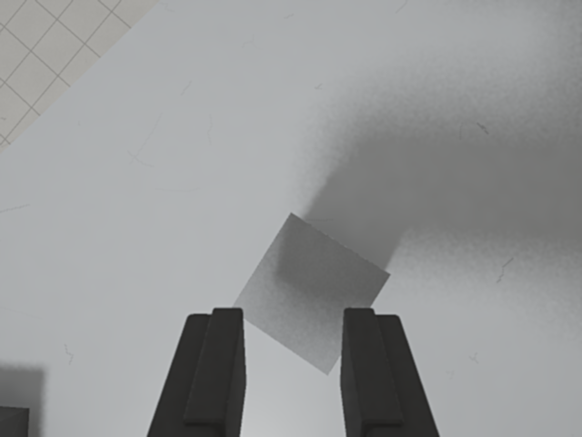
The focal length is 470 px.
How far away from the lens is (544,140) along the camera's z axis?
19.4cm

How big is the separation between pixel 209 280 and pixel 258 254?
0.082 ft

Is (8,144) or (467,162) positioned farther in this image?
(8,144)

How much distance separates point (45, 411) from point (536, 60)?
10.39 inches

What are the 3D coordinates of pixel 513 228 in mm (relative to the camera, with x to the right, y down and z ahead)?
(91, 4, 193)

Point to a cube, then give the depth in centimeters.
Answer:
(308,291), 16.3 centimeters

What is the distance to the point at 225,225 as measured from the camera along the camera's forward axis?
0.211 meters

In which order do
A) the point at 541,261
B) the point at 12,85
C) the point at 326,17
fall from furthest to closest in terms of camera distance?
the point at 12,85 > the point at 326,17 > the point at 541,261

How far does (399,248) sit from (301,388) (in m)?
0.072

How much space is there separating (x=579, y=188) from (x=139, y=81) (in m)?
0.197

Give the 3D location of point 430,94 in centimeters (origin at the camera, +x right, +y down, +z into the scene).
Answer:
(6.0, -5.3, 20.2)

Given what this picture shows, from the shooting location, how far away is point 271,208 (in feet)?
0.683

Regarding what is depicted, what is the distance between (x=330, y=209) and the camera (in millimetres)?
204

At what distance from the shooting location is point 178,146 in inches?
8.53

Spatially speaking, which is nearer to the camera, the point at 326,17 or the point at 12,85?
the point at 326,17

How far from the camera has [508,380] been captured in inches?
7.43

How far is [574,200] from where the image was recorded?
0.626 ft

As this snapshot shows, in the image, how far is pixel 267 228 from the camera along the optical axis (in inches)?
8.18
